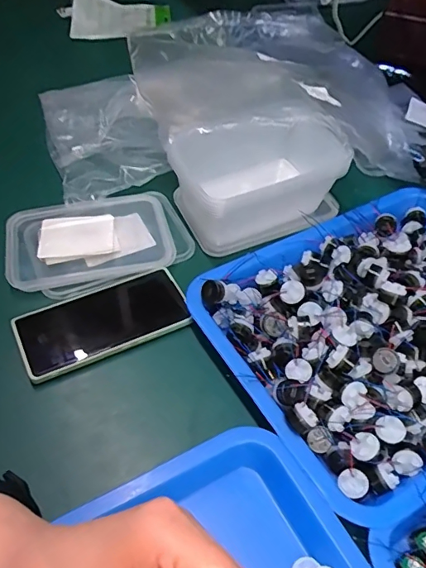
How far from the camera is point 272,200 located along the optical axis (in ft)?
1.52

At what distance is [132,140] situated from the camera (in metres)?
0.57

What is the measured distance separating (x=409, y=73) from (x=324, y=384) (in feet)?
1.81

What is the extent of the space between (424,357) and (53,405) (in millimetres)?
317

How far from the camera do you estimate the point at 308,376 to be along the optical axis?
14.83 inches

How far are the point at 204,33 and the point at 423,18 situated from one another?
311mm

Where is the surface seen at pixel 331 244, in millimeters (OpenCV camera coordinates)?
(120, -40, 489)

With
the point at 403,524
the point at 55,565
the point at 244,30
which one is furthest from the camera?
the point at 244,30

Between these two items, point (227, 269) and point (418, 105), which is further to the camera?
point (418, 105)

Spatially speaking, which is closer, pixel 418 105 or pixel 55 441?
pixel 55 441

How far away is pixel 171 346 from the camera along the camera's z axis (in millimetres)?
428

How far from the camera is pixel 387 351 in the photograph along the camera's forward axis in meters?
0.37

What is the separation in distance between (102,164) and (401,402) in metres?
0.40

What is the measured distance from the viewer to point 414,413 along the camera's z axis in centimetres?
35.8

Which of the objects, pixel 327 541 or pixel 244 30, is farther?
pixel 244 30

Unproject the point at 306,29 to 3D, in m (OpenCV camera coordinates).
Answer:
(0.144, -0.396, 0.772)

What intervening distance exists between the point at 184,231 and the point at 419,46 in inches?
18.75

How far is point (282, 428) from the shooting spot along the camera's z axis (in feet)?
1.17

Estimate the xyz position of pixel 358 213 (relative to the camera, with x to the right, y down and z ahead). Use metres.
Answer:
(0.154, -0.073, 0.511)

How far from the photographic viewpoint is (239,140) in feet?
1.86

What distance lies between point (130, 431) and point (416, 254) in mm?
333

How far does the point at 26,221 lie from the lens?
491 millimetres

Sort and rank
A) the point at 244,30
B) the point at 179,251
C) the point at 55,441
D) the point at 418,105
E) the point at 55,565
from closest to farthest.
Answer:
the point at 55,565, the point at 55,441, the point at 179,251, the point at 418,105, the point at 244,30
